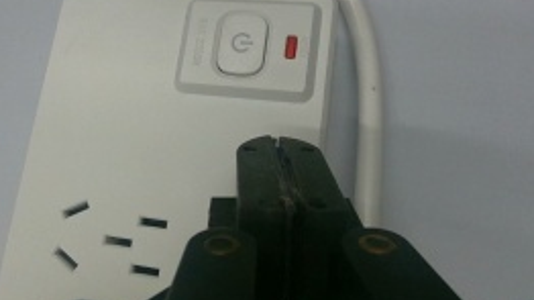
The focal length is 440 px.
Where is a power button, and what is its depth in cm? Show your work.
Location: (243, 31)
Opposite edges: (238, 73), (246, 12)
Span in the image = √((246 - 238)² + (73 - 12)²) = 62 px
True span ≈ 1.8 cm
Distance from the camera = focal length × true span / span in the image = 440 × 1.8 / 62 = 12.8 cm
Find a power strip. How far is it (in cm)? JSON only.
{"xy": [190, 68], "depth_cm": 12.4}
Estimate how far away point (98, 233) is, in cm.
12.1
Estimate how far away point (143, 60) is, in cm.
12.9
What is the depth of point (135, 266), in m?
0.117
